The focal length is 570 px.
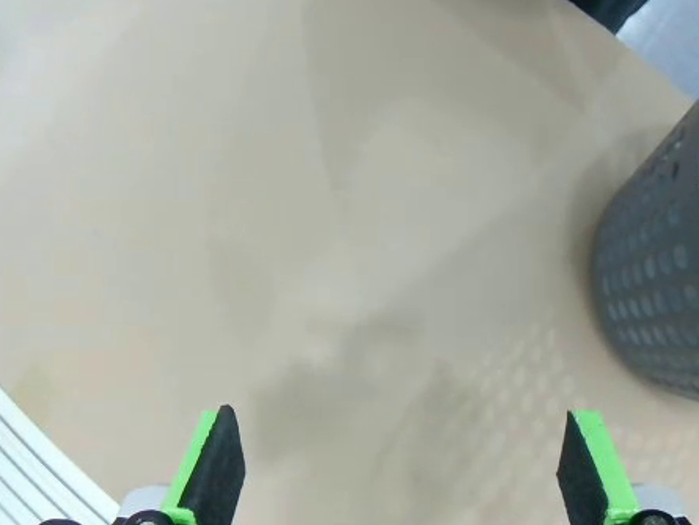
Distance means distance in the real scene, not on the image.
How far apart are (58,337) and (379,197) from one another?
27.9 centimetres

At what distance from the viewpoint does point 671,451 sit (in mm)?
403

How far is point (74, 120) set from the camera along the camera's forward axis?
1.456 ft

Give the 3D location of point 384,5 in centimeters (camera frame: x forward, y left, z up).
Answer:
(46.4, -2.7, 22.5)

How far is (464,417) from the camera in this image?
407 millimetres

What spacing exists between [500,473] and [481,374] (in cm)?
7.9

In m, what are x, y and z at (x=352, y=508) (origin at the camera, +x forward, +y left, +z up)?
(0.396, 0.000, -0.182)

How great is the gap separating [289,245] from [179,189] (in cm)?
10.0

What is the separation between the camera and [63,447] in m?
0.399

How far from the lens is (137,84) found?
44.9cm

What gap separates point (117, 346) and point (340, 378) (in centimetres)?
17.4

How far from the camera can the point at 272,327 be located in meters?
0.416

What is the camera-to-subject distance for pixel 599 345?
417mm

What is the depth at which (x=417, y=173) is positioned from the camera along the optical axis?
43.7 cm

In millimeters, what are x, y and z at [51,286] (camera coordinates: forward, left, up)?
(420, 243, -19)

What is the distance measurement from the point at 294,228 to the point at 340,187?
0.047 metres

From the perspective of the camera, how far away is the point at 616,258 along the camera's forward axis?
355mm

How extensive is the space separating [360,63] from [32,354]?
360mm
